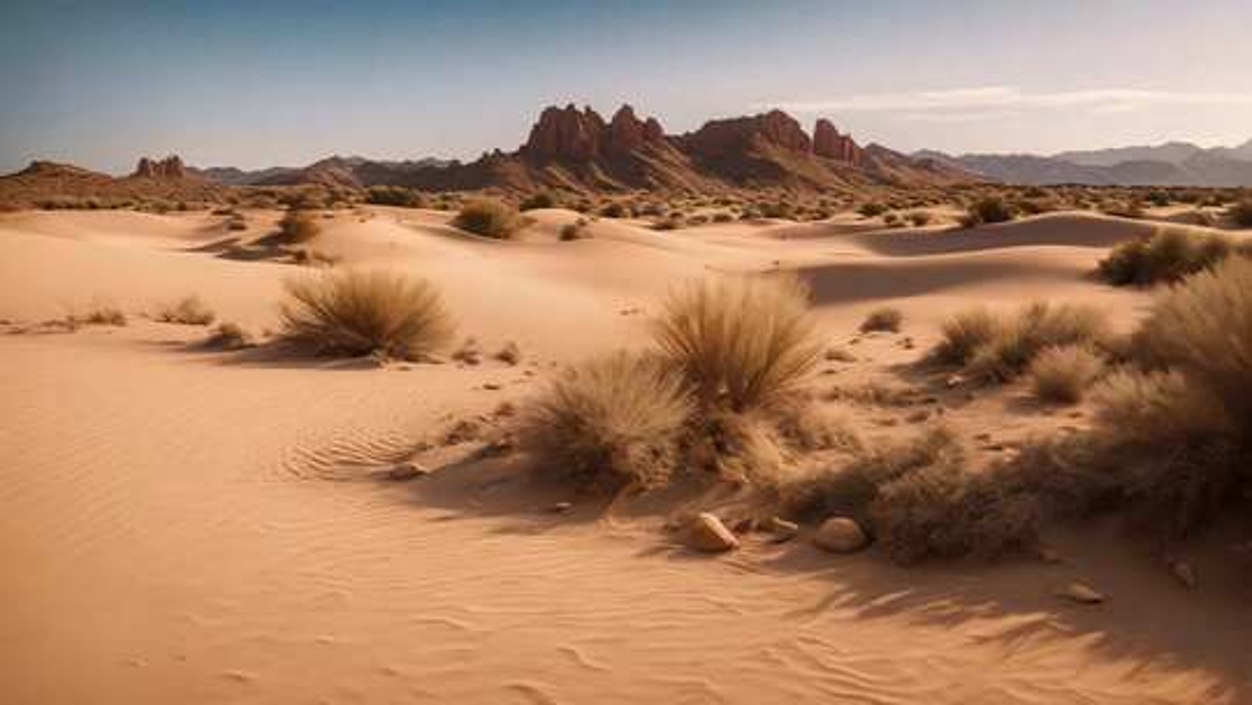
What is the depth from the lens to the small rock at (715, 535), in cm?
521.9
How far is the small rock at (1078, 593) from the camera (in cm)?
417.6
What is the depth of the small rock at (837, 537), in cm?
507.0
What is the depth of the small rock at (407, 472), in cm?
699.6
